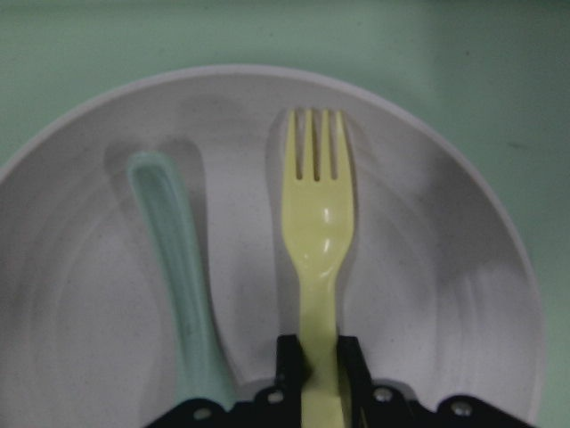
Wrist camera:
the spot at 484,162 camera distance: 15.4 cm
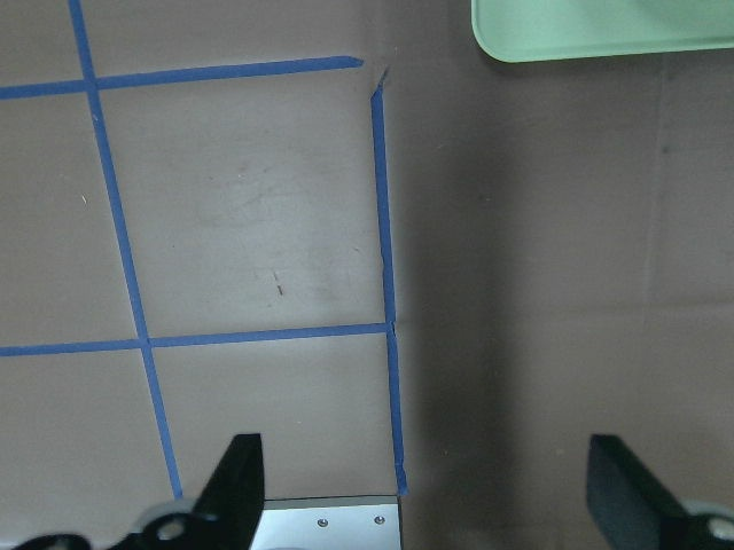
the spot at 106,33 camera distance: 44.2 cm
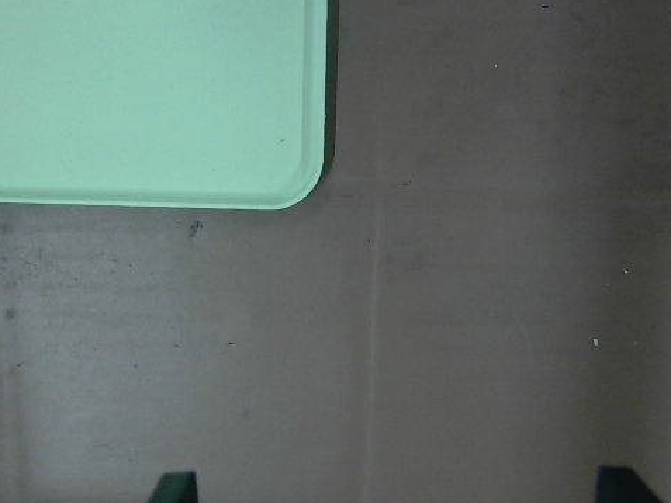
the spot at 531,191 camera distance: 43.7 cm
